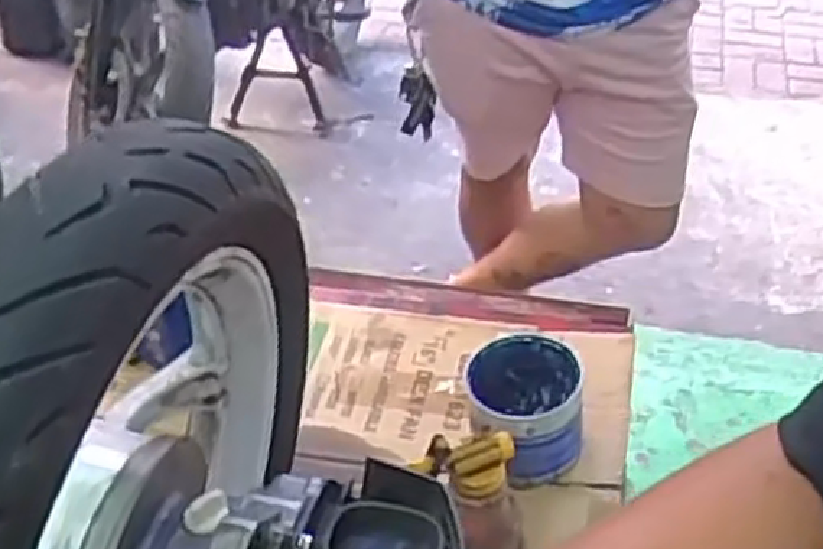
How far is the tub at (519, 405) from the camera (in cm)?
95.7
